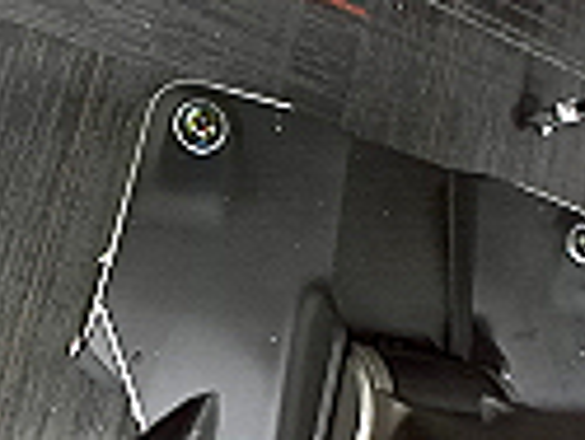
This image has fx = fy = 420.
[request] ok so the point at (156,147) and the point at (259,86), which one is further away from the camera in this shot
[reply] point at (259,86)
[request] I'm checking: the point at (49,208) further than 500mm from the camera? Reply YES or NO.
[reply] YES
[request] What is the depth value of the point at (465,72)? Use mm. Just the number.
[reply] 866
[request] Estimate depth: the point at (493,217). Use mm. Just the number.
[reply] 552
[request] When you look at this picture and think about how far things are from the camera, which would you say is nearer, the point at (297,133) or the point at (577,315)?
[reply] point at (297,133)
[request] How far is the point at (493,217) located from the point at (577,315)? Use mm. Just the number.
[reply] 181
